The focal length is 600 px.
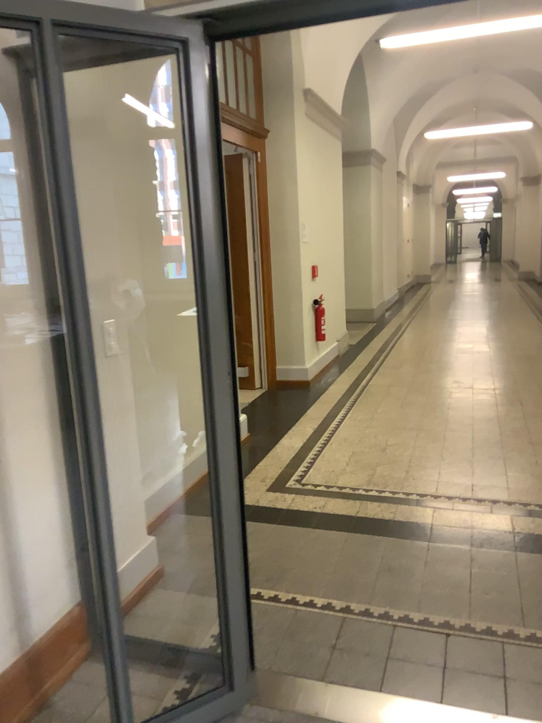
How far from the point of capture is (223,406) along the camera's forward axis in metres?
1.83

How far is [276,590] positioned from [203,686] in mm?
633

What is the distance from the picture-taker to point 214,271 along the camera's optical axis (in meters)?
1.71

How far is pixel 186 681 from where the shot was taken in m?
2.07

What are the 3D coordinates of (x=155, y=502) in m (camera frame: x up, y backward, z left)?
(-0.45, -1.79, 0.34)

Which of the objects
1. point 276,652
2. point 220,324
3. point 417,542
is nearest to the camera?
point 220,324

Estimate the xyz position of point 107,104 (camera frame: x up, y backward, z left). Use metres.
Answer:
(0.93, -2.22, 0.61)

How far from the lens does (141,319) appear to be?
1670 millimetres

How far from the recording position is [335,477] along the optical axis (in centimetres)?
385

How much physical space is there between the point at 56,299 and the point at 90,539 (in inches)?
26.6

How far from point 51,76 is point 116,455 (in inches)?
38.5

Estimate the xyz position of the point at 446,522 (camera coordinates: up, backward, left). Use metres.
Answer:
(-0.89, -3.16, -0.93)

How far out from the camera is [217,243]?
5.61 ft

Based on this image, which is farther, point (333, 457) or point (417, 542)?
point (333, 457)

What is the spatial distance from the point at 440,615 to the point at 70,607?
1419mm

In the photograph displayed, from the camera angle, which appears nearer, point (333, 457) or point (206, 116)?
point (206, 116)

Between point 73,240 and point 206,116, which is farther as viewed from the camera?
point 206,116

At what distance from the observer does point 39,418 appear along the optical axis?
179 centimetres

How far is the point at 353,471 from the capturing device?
3928 mm

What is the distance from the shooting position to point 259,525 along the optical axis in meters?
3.24

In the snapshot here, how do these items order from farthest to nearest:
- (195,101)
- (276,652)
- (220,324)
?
(276,652), (220,324), (195,101)

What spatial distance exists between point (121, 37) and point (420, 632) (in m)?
2.24

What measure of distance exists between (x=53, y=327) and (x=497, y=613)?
201 cm
